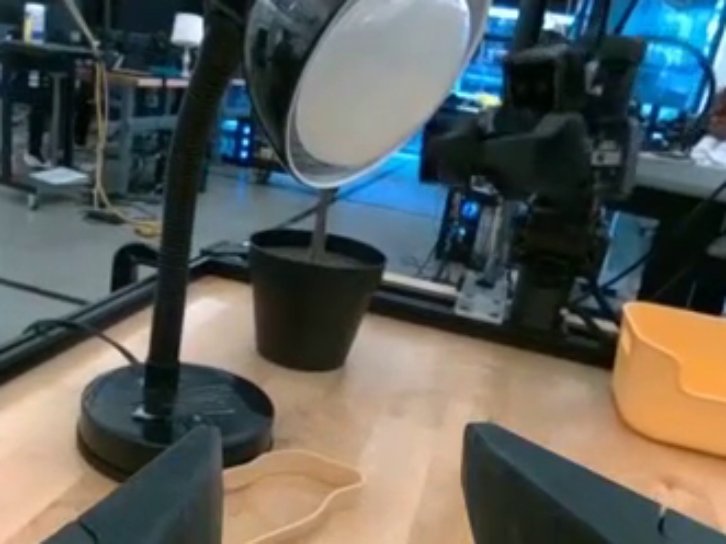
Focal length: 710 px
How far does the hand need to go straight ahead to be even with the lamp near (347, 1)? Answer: around 21.4 cm
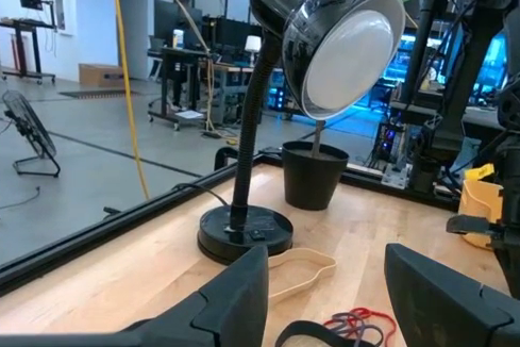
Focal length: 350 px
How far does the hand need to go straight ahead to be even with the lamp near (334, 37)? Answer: around 21.2 cm
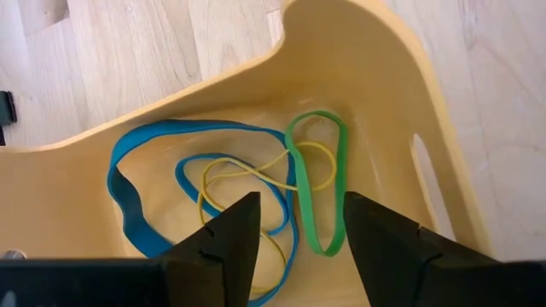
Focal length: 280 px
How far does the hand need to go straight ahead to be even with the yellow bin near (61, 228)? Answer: around 3.5 cm
